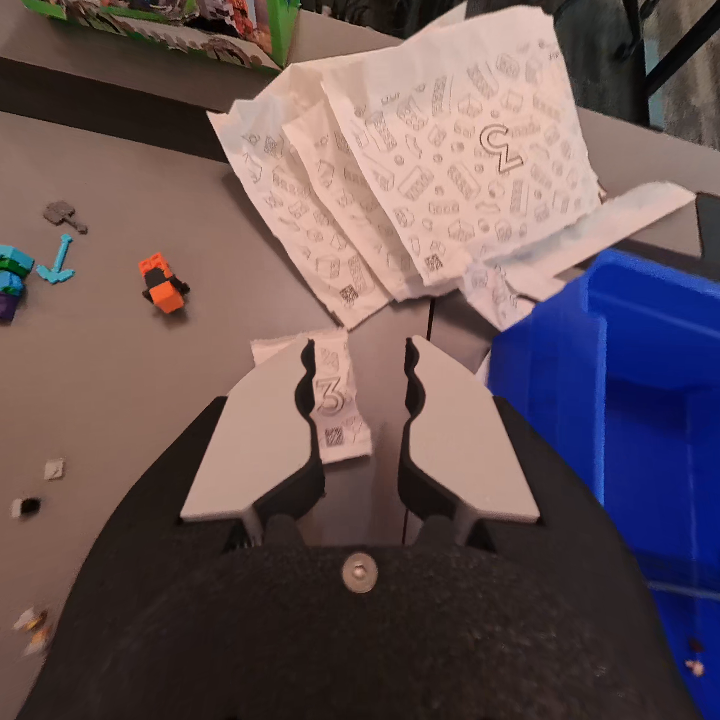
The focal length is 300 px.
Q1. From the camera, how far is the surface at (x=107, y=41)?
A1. Roughly 24.6 centimeters

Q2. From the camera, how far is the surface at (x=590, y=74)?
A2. Roughly 139.6 centimeters

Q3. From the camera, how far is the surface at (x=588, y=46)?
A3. Roughly 143.7 centimeters

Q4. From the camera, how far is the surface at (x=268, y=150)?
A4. Roughly 22.1 centimeters

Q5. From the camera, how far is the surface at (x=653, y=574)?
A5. Roughly 16.2 centimeters

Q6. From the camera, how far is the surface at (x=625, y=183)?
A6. Roughly 30.8 centimeters

